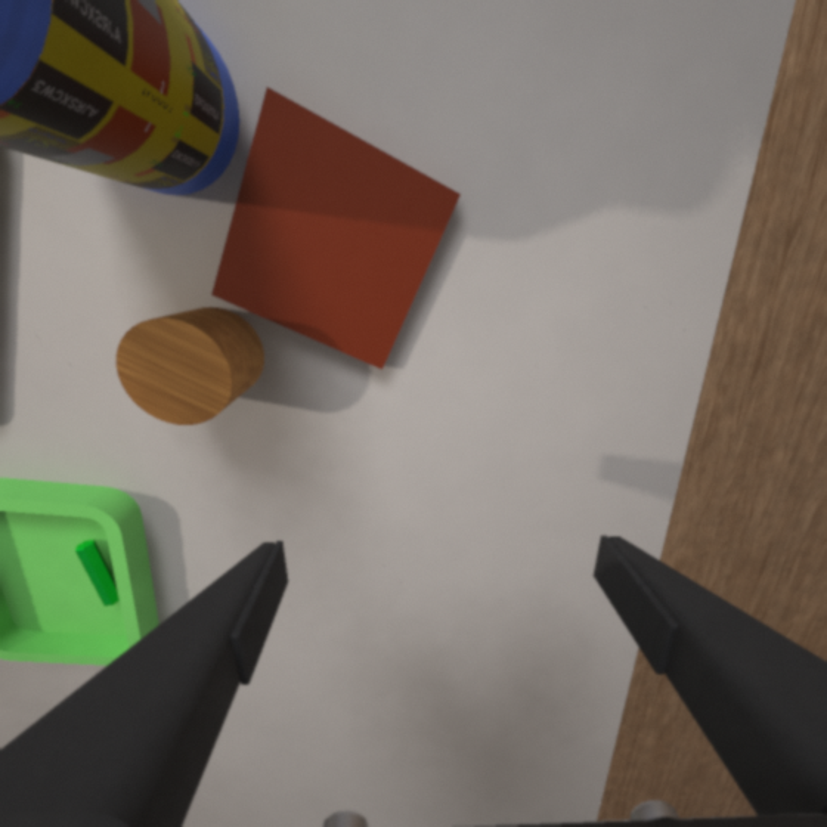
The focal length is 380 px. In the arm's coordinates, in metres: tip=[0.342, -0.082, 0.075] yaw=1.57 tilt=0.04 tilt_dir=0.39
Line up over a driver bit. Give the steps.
Driver bit: at (98, 572)
Where the gripper would land: (420, 417)
Error right in the picture ≈ -0.189 m
Error up in the picture ≈ -0.090 m
Picture right, in the arm's axes = (cos(yaw), sin(yaw)) = (cos(1.57), sin(1.57)) = (0.001, 1.000)
Picture up, in the arm's axes = (-sin(yaw), cos(yaw)) = (-1.000, 0.001)
Move = error right × picture right + error up × picture up = -0.189 × (0.001, 1.000) + (-0.090) × (-1.000, 0.001) = (0.090, -0.189) m
Goal = tip + move = (0.342, -0.082) + (0.090, -0.189) = (0.432, -0.271) m
Distance to move = √(0.090² + (-0.189)²) = 0.209 m
Lined up before the move (within 0.02 m)? 0.209 ≥ 0.02, so no
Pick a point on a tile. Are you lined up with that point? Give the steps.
Tile: at (330, 232)
Where the gripper would land: (420, 417)
Error right in the picture ≈ -0.040 m
Error up in the picture ≈ 0.089 m
Picture right, in the arm's axes = (cos(yaw), sin(yaw)) = (cos(1.57), sin(1.57)) = (0.001, 1.000)
Picture up, in the arm's axes = (-sin(yaw), cos(yaw)) = (-1.000, 0.001)
Move = error right × picture right + error up × picture up = -0.040 × (0.001, 1.000) + 0.089 × (-1.000, 0.001) = (-0.089, -0.040) m
Goal = tip + move = (0.342, -0.082) + (-0.089, -0.040) = (0.253, -0.122) m
Distance to move = √((-0.089)² + (-0.040)²) = 0.098 m
Lined up (within 0.02 m)? 0.098 ≥ 0.02, so no
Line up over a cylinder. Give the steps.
Cylinder: at (189, 364)
Where the gripper would land: (420, 417)
Error right in the picture ≈ -0.094 m
Error up in the picture ≈ 0.040 m
Picture right, in the arm's axes = (cos(yaw), sin(yaw)) = (cos(1.57), sin(1.57)) = (0.001, 1.000)
Picture up, in the arm's axes = (-sin(yaw), cos(yaw)) = (-1.000, 0.001)
Move = error right × picture right + error up × picture up = -0.094 × (0.001, 1.000) + 0.040 × (-1.000, 0.001) = (-0.040, -0.094) m
Goal = tip + move = (0.342, -0.082) + (-0.040, -0.094) = (0.302, -0.176) m
Distance to move = √((-0.040)² + (-0.094)²) = 0.102 m
Lined up before the move (within 0.02 m)? 0.102 ≥ 0.02, so no
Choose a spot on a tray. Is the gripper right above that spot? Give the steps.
Tray: at (56, 581)
Where the gripper would land: (420, 417)
Error right in the picture ≈ -0.222 m
Error up in the picture ≈ -0.103 m
Picture right, in the arm's axes = (cos(yaw), sin(yaw)) = (cos(1.57), sin(1.57)) = (0.001, 1.000)
Picture up, in the arm's axes = (-sin(yaw), cos(yaw)) = (-1.000, 0.001)
Move = error right × picture right + error up × picture up = -0.222 × (0.001, 1.000) + (-0.103) × (-1.000, 0.001) = (0.103, -0.222) m
Goal = tip + move = (0.342, -0.082) + (0.103, -0.222) = (0.445, -0.304) m
Distance to move = √(0.103² + (-0.222)²) = 0.245 m
Lined up (within 0.02 m)? 0.245 ≥ 0.02, so no
